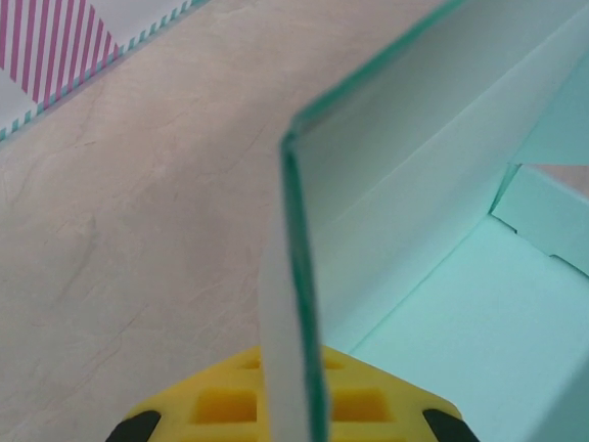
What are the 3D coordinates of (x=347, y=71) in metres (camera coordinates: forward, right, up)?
(0.292, 0.038, 0.109)

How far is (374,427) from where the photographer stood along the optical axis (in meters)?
0.06

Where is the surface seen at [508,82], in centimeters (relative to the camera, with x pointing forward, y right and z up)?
(12.0, 6.4, 4.1)

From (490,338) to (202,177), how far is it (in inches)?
7.55

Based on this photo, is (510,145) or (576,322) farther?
(576,322)

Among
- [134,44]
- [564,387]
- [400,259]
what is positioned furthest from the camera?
[134,44]

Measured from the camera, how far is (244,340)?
0.701ft

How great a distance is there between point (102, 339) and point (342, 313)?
151 mm

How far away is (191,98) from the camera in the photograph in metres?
0.30

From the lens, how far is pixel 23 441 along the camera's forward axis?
206 mm

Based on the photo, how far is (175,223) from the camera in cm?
25.4

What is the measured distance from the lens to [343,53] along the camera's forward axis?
30.1 cm

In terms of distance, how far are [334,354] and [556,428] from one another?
15.1 centimetres

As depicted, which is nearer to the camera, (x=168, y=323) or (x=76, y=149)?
(x=168, y=323)

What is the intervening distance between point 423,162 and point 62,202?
0.839 feet

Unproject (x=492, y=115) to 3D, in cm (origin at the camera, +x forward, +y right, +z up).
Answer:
(12.8, 6.3, 3.4)

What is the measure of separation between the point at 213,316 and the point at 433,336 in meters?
0.12

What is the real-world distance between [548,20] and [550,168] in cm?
14.6

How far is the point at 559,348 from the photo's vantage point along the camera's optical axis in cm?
18.8

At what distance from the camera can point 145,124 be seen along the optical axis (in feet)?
0.98

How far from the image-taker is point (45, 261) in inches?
10.05

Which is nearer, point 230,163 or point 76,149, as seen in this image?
point 230,163

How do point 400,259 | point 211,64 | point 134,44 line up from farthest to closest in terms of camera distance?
point 134,44
point 211,64
point 400,259
